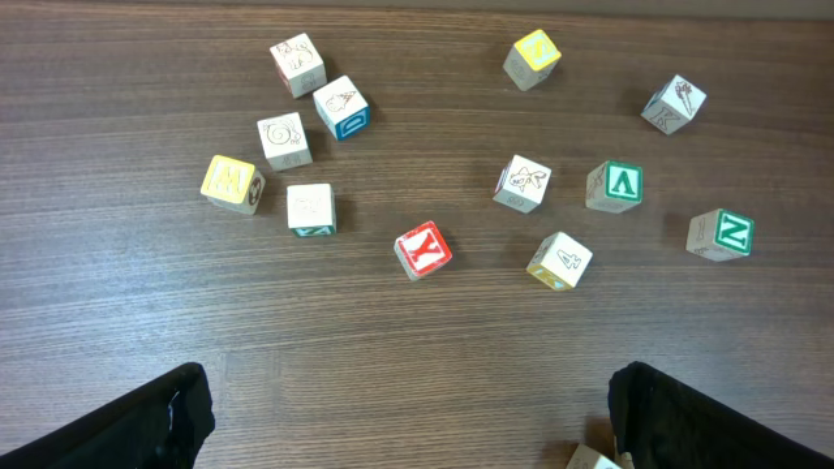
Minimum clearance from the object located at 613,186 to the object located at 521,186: 4 cm
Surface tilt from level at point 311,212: 3 degrees
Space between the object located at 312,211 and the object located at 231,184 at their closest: 2 cm
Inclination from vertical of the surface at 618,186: 88 degrees
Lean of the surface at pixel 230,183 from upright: 87 degrees
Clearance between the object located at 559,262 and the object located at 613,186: 4 cm
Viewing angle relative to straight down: 14 degrees
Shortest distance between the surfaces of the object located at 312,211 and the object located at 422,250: 4 cm
